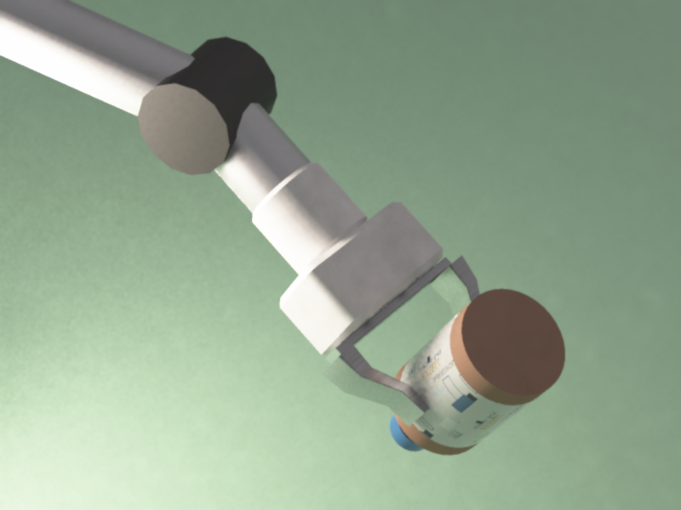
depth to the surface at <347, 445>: 128.7 centimetres
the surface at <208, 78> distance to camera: 94.6 centimetres
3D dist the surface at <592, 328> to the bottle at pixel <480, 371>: 58.5 centimetres
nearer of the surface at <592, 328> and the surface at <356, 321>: the surface at <356, 321>
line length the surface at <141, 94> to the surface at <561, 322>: 60.7 centimetres
